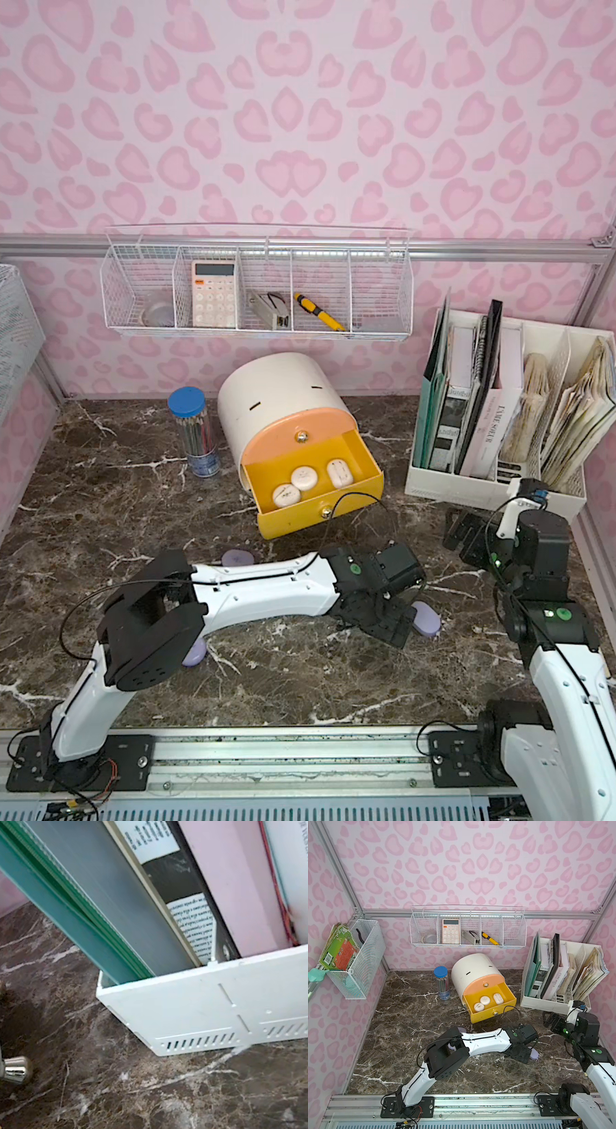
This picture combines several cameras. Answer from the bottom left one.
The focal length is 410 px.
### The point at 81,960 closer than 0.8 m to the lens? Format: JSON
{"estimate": true}

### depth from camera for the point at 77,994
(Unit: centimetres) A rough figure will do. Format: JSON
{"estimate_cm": 42}

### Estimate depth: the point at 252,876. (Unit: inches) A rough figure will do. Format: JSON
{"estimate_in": 8}

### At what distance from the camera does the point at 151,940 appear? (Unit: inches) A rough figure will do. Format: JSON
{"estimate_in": 11}

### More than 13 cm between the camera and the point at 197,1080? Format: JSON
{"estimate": true}

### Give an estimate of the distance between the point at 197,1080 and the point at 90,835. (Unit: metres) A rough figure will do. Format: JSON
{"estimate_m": 0.17}

